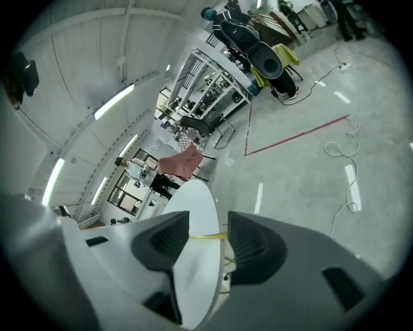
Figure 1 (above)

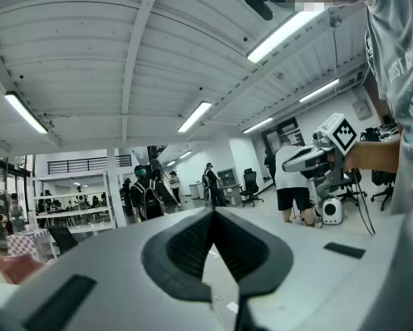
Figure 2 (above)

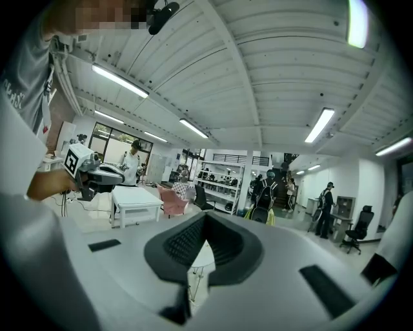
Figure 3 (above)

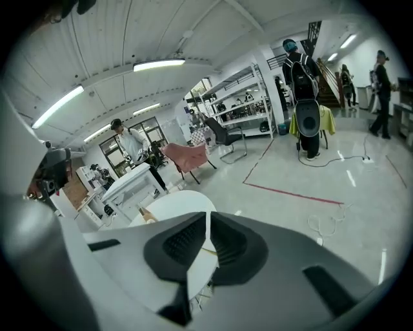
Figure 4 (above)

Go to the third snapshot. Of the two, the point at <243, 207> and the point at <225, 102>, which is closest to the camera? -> The point at <225, 102>.
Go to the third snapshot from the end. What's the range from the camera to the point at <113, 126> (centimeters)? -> Approximately 245 cm.
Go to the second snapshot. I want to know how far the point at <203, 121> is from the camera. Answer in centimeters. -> Approximately 287 cm.
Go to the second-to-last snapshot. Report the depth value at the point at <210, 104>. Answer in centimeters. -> Approximately 195 cm.
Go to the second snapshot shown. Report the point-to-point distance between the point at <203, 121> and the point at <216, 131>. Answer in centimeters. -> Approximately 174 cm.
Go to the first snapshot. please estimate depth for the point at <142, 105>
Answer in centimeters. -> Approximately 289 cm.
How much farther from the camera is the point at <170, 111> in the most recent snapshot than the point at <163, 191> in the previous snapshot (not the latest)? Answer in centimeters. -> 296 cm.
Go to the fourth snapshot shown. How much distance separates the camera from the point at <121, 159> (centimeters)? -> Approximately 393 cm.
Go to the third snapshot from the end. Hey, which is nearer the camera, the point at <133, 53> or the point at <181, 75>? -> The point at <133, 53>.
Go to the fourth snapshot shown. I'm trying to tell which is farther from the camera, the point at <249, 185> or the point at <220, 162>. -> The point at <220, 162>.
